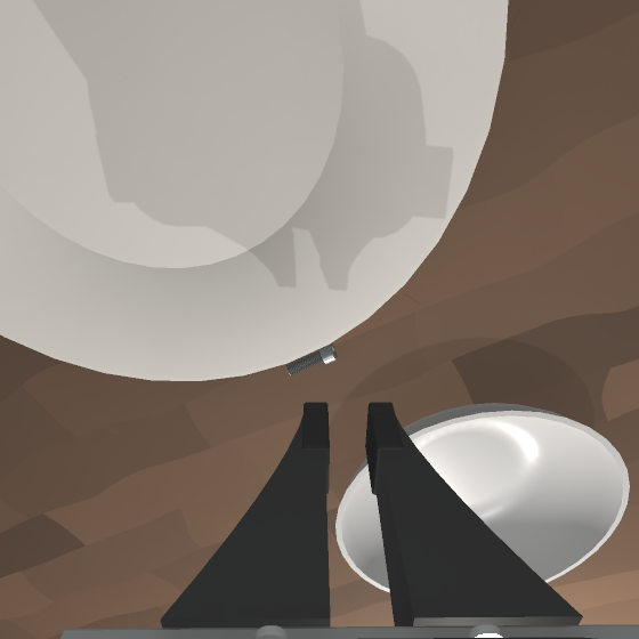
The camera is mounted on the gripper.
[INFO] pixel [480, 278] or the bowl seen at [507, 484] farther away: the bowl seen at [507, 484]
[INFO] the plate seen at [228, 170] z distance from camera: 16.5 cm
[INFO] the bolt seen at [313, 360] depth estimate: 20.4 cm
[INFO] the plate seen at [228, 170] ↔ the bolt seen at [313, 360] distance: 9.3 cm
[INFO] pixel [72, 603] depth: 30.7 cm
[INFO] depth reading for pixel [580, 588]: 31.5 cm
